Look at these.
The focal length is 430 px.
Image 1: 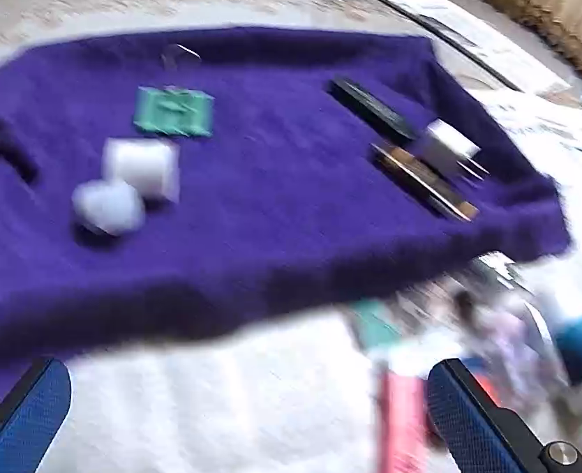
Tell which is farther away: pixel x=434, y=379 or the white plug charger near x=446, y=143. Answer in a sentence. The white plug charger near x=446, y=143 is the farther one.
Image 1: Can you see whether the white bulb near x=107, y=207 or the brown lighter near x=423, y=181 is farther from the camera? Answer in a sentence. The brown lighter is the farther one.
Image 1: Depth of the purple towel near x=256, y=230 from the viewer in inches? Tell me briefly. About 8.7 inches.
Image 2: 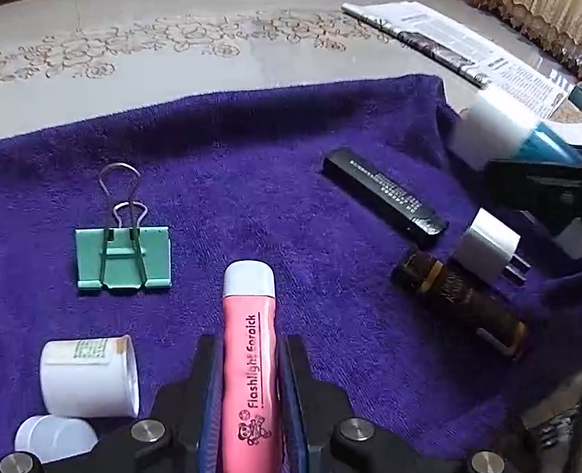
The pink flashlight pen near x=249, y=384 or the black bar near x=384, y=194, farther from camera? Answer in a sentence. The farther one is the black bar.
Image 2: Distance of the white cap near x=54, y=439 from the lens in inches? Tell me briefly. 4.4 inches from the camera.
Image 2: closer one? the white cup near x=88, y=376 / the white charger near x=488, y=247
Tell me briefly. Looks like the white cup.
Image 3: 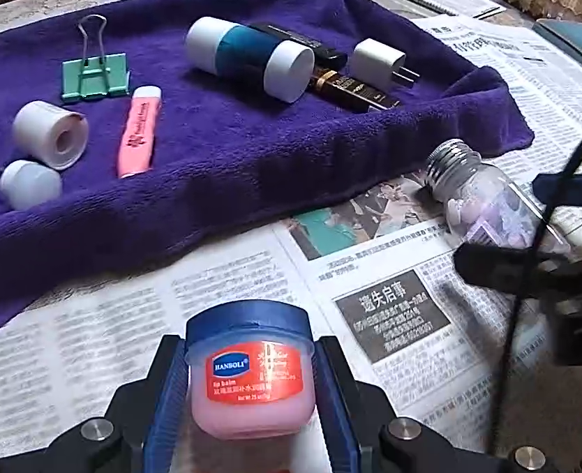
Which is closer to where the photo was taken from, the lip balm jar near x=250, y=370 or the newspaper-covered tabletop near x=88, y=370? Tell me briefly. The lip balm jar, I think.
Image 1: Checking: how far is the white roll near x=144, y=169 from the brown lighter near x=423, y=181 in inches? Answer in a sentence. That's roughly 6.6 inches.
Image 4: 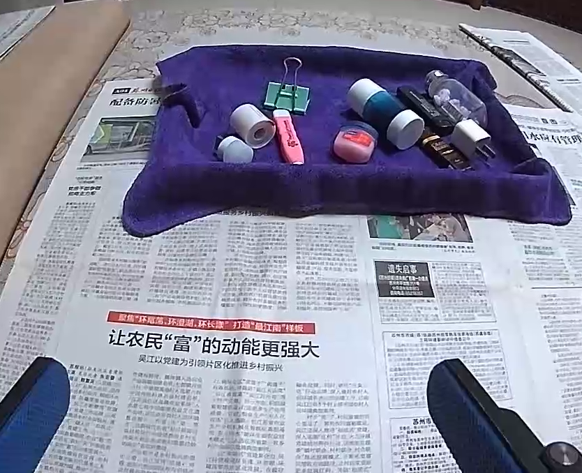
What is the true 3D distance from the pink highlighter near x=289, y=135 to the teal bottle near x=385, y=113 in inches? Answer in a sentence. They're about 3.6 inches apart.
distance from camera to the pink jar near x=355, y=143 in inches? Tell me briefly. About 14.1 inches from the camera.
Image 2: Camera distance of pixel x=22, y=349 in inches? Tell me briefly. 5.8 inches.
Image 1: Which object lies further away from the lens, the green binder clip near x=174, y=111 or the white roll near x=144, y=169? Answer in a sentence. The green binder clip is further.
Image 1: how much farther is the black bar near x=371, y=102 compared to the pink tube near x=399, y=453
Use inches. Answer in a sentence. The black bar near x=371, y=102 sits 5.9 inches further back.
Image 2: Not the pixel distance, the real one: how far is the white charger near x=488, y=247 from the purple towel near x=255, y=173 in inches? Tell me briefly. Close to 5.3 inches.
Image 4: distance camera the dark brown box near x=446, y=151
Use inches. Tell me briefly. Depth: 14.9 inches.
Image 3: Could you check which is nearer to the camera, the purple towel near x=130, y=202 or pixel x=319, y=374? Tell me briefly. Pixel x=319, y=374.
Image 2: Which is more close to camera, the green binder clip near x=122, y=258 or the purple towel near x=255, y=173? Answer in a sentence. The green binder clip is in front.
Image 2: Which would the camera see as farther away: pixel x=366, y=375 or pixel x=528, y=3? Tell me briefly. Probably pixel x=528, y=3.
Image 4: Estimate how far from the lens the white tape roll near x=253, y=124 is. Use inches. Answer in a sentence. The camera is 14.0 inches from the white tape roll near x=253, y=124.
